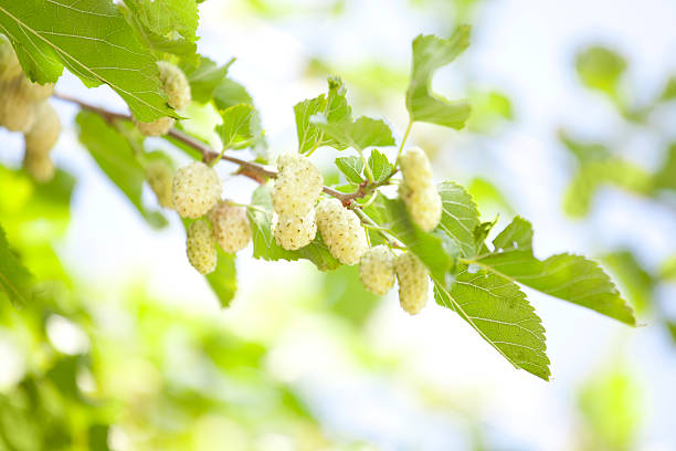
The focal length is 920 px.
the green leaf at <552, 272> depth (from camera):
249 millimetres
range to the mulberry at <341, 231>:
265 millimetres
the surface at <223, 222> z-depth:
287 millimetres
